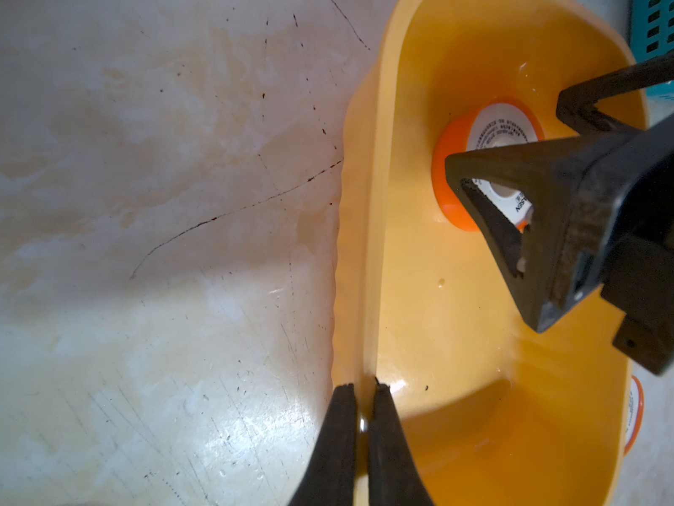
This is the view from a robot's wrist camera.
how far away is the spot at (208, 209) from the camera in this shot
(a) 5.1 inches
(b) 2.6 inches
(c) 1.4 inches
(a) 5.1 inches
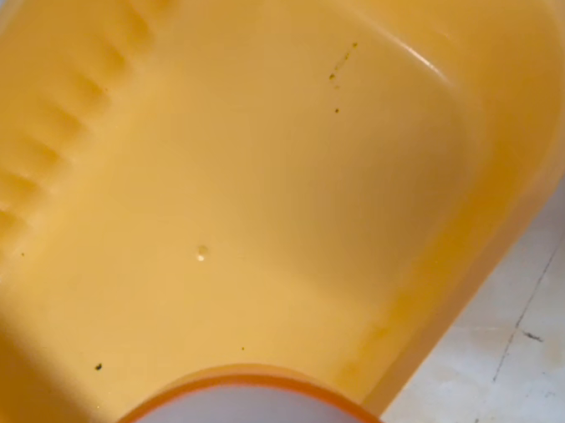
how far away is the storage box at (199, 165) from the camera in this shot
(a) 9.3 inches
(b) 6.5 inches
(a) 9.3 inches
